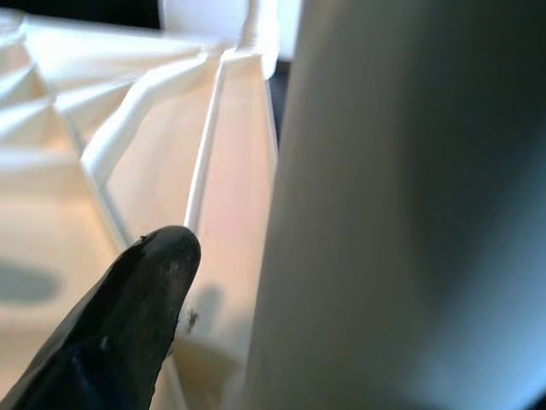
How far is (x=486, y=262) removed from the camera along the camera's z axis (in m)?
0.062

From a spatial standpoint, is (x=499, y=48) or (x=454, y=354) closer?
(x=454, y=354)

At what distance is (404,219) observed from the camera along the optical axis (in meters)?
0.106

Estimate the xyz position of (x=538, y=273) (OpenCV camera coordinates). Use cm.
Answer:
(4.7, 1.3, 6.0)

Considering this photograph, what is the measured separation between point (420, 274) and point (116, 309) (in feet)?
0.195

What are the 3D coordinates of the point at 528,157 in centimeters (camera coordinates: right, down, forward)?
(6.4, -1.0, 8.6)

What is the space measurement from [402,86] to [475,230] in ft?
0.166

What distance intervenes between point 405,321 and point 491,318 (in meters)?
0.016

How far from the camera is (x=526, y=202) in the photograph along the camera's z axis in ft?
0.280

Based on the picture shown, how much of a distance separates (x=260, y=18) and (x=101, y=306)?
20.27 inches

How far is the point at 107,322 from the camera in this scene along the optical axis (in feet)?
0.199

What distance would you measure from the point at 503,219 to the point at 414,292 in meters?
0.031

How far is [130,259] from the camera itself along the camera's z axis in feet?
0.248

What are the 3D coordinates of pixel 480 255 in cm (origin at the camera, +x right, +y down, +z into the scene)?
(3.8, 1.0, 6.3)

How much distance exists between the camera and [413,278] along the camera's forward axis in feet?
0.232

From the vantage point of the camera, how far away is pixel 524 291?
6.0cm

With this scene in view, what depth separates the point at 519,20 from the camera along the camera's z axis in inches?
3.42

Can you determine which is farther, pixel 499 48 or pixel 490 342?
pixel 499 48

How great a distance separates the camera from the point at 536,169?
0.278 ft

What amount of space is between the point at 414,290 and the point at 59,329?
68 millimetres

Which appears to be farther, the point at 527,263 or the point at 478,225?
the point at 478,225
